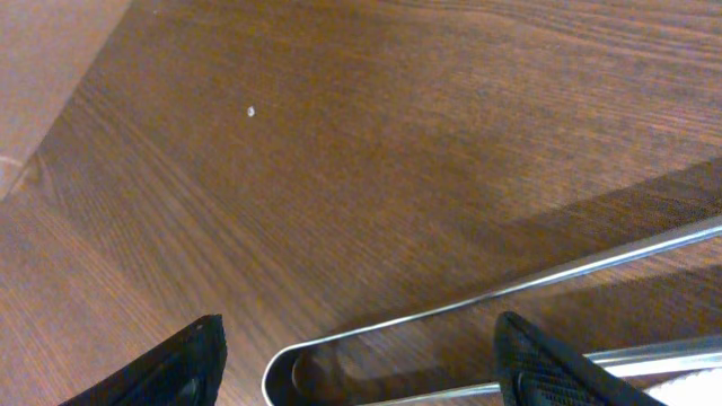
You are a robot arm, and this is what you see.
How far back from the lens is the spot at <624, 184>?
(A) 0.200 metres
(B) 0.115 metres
B
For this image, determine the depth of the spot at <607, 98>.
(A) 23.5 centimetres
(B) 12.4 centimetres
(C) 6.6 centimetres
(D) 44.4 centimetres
B
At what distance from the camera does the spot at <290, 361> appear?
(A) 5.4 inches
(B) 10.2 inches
A
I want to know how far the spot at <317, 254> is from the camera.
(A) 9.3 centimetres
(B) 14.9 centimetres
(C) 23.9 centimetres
B
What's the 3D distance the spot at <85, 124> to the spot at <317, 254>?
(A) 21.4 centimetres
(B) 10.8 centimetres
A
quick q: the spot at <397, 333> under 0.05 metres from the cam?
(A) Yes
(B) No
B
